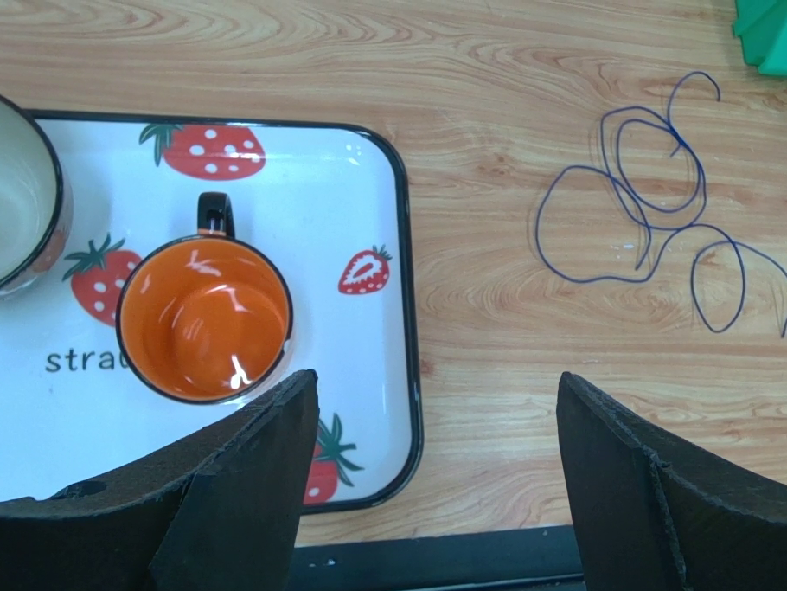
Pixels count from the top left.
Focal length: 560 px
(1) Is a small rightward camera yaw a good way to centre the orange mug?
Solution: No
(2) Laying a cloth over one half of the frame, left or right, which half leaves the orange mug covered?
Solution: Left
(3) If the camera turned toward the strawberry-print tray at pixel (22, 412) and badly overshot, from which edge of the view would the strawberry-print tray at pixel (22, 412) leave, right or left?
Solution: Right
